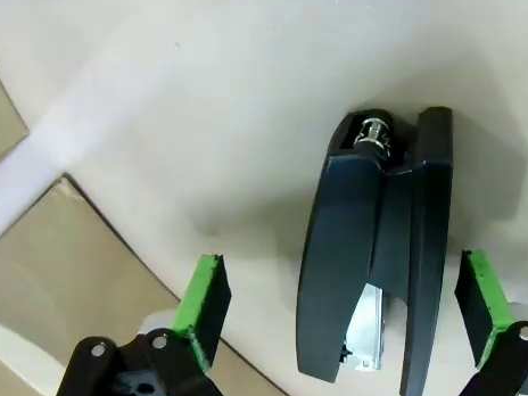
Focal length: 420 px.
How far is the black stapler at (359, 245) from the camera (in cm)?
11.8
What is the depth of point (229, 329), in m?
0.20
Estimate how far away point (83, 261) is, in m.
0.16
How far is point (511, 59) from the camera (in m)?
0.11
